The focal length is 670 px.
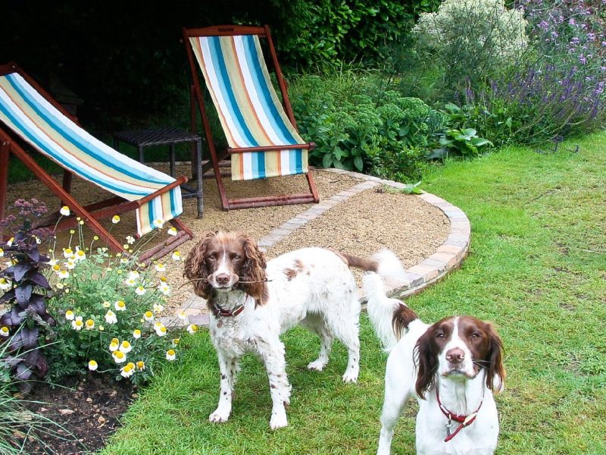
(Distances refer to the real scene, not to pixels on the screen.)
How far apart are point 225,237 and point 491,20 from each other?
25.8 feet

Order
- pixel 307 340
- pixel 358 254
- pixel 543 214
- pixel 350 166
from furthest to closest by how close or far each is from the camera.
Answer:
pixel 350 166 > pixel 543 214 > pixel 358 254 > pixel 307 340

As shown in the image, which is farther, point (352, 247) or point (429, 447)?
point (352, 247)

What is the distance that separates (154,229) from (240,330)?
8.81ft

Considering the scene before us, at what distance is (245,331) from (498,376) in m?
1.23

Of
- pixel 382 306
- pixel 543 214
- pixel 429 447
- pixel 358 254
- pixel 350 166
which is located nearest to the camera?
pixel 429 447

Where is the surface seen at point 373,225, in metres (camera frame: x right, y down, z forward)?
(0.60, -0.02, 5.75)

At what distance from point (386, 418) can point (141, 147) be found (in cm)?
376

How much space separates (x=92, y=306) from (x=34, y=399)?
1.75 feet

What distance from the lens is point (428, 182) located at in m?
7.21

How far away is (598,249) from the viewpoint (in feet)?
17.5

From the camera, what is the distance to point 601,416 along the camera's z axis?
10.7 feet

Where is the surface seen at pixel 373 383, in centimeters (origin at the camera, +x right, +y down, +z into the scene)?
(38, 84, 362)

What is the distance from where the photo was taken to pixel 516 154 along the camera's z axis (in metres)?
8.06

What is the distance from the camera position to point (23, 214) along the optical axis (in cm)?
321

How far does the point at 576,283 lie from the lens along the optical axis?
15.6ft

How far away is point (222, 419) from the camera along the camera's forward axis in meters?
3.34

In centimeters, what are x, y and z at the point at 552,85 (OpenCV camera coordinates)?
(325, -185, 876)

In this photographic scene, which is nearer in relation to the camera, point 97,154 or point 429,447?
point 429,447

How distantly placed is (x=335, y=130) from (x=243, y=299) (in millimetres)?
4536

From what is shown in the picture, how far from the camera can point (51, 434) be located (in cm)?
312

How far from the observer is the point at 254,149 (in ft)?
19.4

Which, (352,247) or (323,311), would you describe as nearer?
(323,311)
